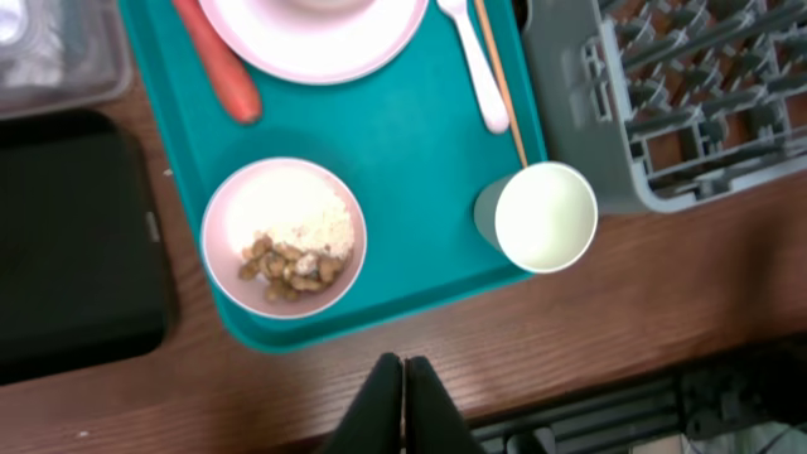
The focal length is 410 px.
(1) What side-to-side motion aligns the claw with the pink bowl at column 220, row 247? Measure in m.
Solution: Close to 0.141 meters to the left.
(2) Ignoring left-right and up-down, how far ahead of the fingers along the gripper's pointing direction is the pink bowl at column 220, row 247? Measure in m.
Solution: Approximately 0.203 meters.
(3) In this picture, the pale pink plate at column 318, row 48 is left of the gripper or right?
Solution: The pale pink plate at column 318, row 48? left.
(4) In the wrist camera, up or down from the end effector centerline, how far is the pale pink plate at column 318, row 48? Measure in m.
Solution: 0.057 meters up.
(5) What's the remaining forward stroke to the pale pink plate at column 318, row 48? Measure in m.
Solution: I'd say 0.294 meters.
